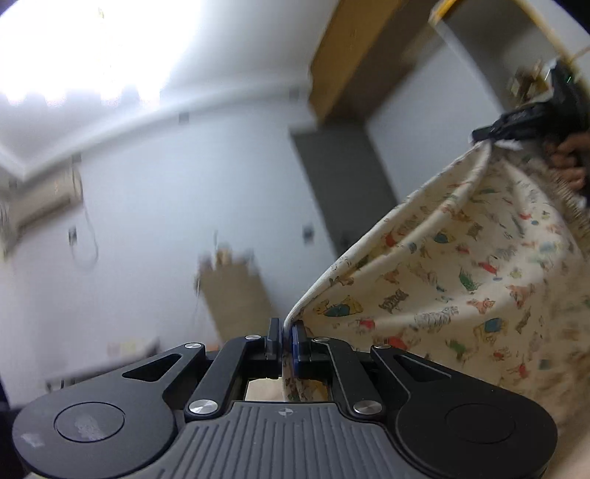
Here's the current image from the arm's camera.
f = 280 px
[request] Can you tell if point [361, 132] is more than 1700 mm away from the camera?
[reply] Yep.
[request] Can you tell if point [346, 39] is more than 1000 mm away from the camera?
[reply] Yep.
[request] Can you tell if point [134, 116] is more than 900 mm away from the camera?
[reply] Yep.
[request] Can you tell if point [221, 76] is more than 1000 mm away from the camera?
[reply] Yep.
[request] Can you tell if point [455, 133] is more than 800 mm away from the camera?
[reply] Yep.
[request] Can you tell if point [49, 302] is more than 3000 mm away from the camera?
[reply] Nope.
